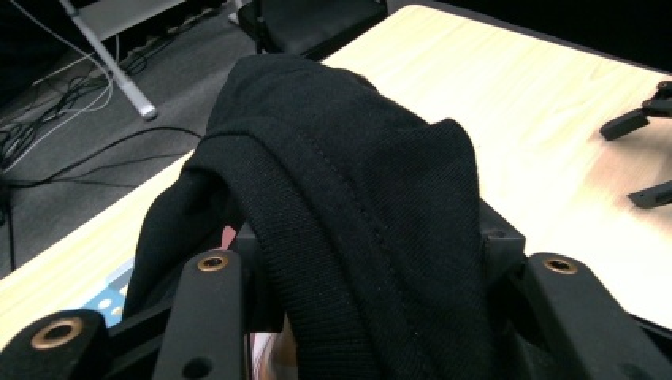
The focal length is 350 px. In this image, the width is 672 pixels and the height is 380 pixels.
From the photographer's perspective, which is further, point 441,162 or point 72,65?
point 72,65

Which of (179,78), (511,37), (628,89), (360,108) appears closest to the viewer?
(360,108)

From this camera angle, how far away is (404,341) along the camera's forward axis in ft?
0.21

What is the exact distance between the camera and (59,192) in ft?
4.77

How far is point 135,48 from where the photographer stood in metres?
2.14

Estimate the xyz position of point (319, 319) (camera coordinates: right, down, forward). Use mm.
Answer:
(-3, 25, 67)

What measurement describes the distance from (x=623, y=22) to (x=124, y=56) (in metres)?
2.54

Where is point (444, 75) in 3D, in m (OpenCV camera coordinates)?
(0.162, -0.172, 0.513)

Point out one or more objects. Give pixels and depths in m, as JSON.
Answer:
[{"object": "cloth", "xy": [357, 197], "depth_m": 0.074}]

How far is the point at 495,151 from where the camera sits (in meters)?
0.41

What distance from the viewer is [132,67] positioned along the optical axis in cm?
203.1

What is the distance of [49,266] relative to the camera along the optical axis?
1.319 ft

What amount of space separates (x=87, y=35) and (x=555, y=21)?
7.191ft

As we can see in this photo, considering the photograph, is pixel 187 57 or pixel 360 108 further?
pixel 187 57

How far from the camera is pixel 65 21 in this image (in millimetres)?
1842

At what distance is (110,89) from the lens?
1898 mm

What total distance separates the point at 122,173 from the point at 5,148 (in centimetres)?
76.8

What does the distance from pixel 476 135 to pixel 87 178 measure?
1.64 meters
